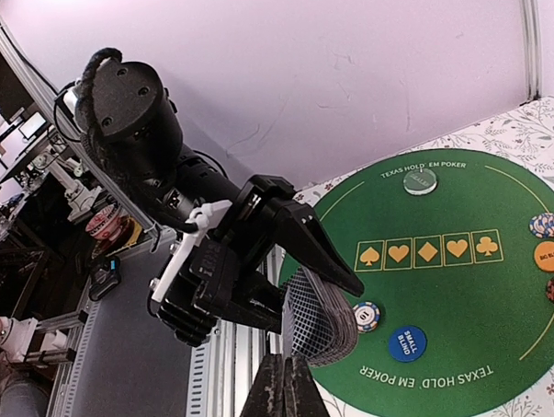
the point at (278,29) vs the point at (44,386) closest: the point at (278,29)
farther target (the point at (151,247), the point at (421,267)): the point at (151,247)
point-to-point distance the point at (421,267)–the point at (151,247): 0.632 m
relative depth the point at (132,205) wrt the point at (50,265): -2.170 m
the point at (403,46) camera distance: 0.519 m
